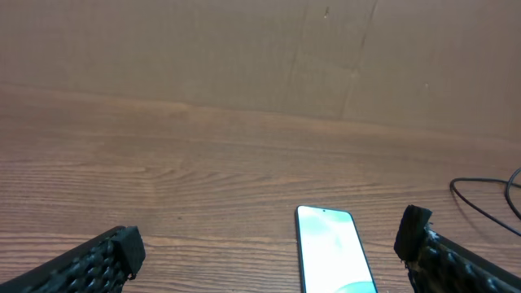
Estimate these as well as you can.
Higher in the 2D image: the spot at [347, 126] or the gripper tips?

The spot at [347, 126]

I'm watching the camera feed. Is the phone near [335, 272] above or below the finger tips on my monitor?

Below

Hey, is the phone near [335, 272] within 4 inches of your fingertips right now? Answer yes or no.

No

